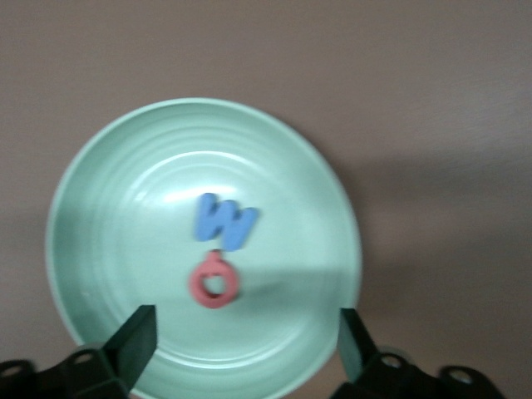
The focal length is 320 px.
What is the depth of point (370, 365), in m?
0.105
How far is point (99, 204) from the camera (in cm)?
21.8
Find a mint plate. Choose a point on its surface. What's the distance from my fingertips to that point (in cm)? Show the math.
Where the fingertips would meet: pixel (248, 324), depth ≈ 16.4 cm
Mint plate: pixel (100, 184), depth ≈ 21.5 cm
Ahead = object depth - fingertip depth = 21.5 - 16.4 = 5.1 cm
Right of the fingertips ≈ -10.2 cm
Down from the fingertips ≈ -7.5 cm
Distance = √(ahead² + right² + down²) = √(5.1² + (-10.2)² + (-7.5)²) = 13.6 cm
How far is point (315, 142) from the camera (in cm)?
21.0
